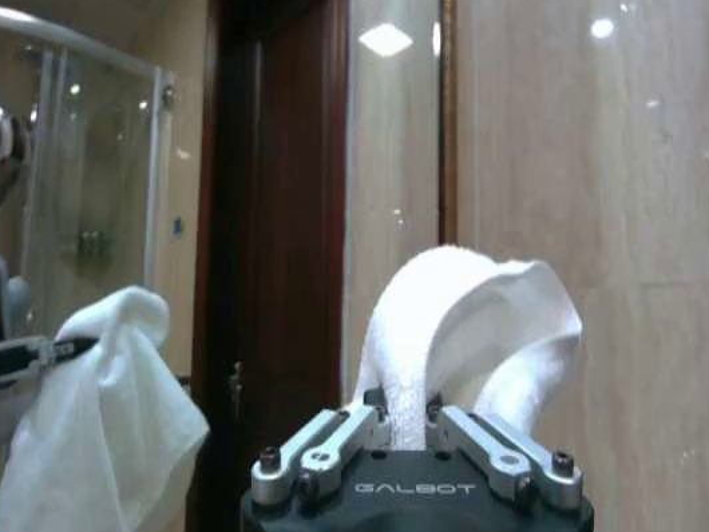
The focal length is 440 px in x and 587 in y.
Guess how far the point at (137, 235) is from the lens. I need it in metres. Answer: 1.948 m
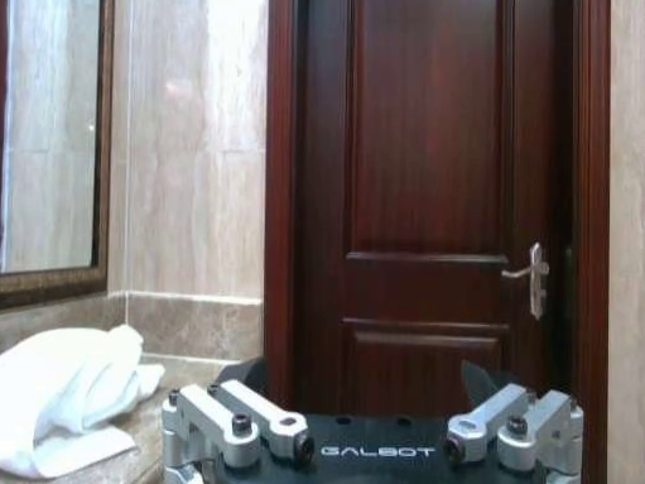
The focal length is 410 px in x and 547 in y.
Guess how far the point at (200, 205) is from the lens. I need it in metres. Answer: 1.097 m
